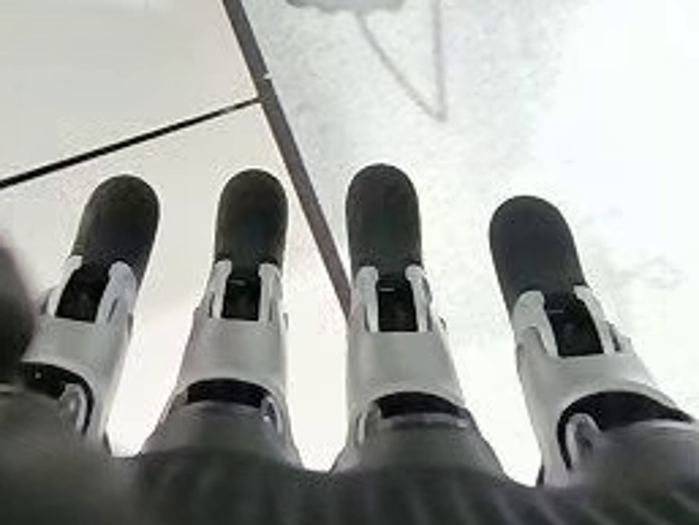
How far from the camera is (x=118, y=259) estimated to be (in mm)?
121

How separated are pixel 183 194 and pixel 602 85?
1.042ft

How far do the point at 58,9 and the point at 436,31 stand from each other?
1.036 feet

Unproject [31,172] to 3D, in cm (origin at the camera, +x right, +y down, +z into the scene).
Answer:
(-12.5, -3.6, 30.4)

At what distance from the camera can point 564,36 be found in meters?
0.571

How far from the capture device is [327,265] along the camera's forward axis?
1.931ft

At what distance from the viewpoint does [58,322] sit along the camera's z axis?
0.337ft

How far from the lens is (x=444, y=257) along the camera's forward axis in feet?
2.086

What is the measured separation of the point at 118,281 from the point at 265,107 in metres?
0.462

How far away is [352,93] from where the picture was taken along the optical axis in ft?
2.029

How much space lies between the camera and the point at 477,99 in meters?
0.598

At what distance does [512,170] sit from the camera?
605 mm

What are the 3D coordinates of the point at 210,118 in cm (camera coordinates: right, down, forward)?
(-8.2, -8.6, 46.6)

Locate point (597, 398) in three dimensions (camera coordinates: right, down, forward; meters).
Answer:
(0.027, 0.015, 0.095)

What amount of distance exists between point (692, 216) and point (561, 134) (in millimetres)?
101

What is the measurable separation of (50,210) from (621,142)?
415 millimetres

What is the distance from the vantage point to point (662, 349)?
613mm
